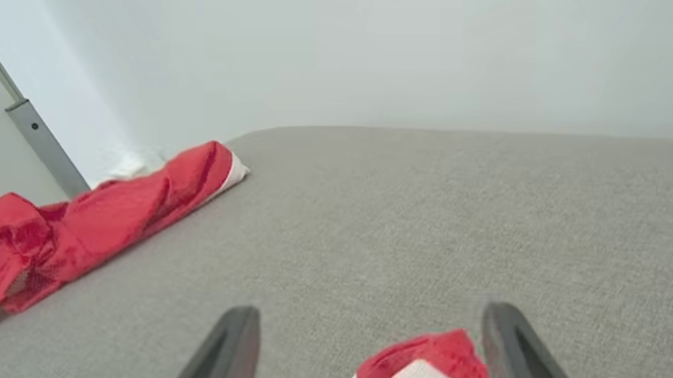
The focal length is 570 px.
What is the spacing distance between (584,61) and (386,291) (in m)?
0.346

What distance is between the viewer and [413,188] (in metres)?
0.394

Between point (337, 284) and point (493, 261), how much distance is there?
90mm

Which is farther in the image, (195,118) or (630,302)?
(195,118)

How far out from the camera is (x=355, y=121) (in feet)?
2.450

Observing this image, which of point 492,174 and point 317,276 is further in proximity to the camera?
point 492,174

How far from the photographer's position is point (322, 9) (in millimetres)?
699

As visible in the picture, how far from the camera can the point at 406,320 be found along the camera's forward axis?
10.81 inches

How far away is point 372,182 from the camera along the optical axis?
1.387 ft

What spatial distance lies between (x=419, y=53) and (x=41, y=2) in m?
0.795

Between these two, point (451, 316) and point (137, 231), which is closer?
point (451, 316)

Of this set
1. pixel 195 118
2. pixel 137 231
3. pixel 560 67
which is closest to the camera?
pixel 137 231

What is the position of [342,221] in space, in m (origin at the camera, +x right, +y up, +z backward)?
(0.004, -0.022, -0.383)

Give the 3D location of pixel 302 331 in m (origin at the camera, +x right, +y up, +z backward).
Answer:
(-0.019, -0.076, -0.296)

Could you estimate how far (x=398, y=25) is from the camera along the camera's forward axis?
25.12 inches

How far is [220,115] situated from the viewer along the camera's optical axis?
0.939 meters

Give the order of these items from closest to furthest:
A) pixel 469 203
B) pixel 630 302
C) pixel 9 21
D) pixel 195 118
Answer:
pixel 630 302
pixel 469 203
pixel 195 118
pixel 9 21

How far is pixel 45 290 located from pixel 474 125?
1.474 ft

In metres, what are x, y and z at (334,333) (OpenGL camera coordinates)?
(-0.002, -0.075, -0.285)

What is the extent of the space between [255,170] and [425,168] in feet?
0.592

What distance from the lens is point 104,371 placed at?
0.339m

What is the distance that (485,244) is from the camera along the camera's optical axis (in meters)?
0.307

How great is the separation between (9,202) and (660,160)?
0.492m
